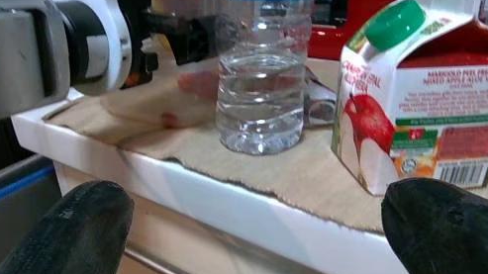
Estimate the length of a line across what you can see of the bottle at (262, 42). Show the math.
Real size ≈ 5.7 cm
Edge pixels: (217, 42), (307, 42)
Apparent size = 307 - 217 = 90 px
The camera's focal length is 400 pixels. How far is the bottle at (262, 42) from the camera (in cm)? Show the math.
Depth = focal length · real size / apparent size = 400 · 5.7 / 90 = 25.3 cm
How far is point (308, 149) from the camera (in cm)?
27.4
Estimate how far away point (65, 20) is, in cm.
21.2
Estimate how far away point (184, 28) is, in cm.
25.4
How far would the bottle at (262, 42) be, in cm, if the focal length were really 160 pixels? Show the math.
Depth = focal length · real size / apparent size = 160 · 5.7 / 90 = 10.1 cm
